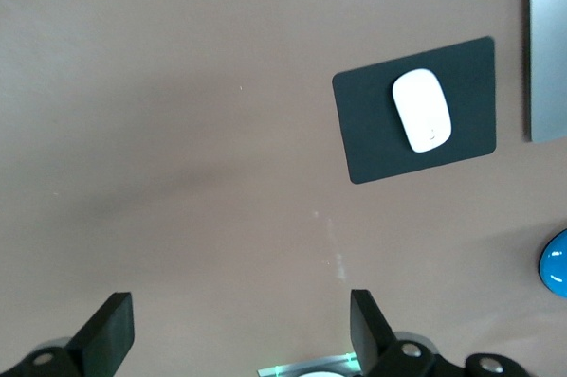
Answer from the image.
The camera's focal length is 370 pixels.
> With respect to the gripper, is the mouse @ (418, 95) located on the left or on the right?
[A] right
[B] left
A
> vertical offset of the mouse @ (418, 95) from the tool axis in the gripper's own frame?
[A] 115 mm down
[B] 115 mm up
B
> What's the approach distance from the fingertips to the mouse @ (418, 95)?
[A] 185 mm
[B] 308 mm
B
